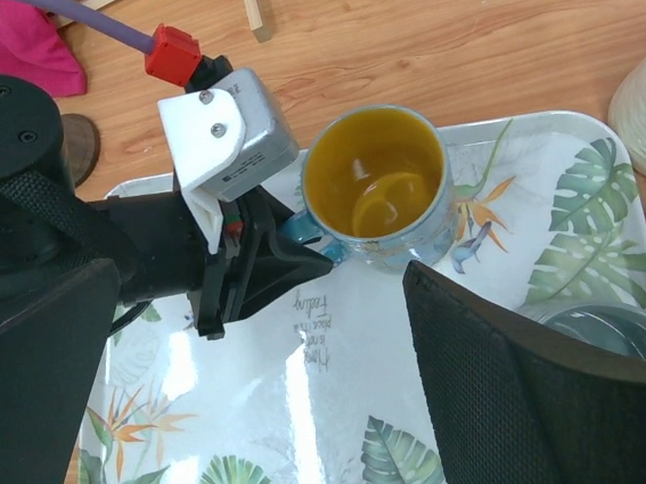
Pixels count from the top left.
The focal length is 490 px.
The gap from the gripper tips to the leaf-patterned tray at pixel (287, 403) is around 268 millimeters.
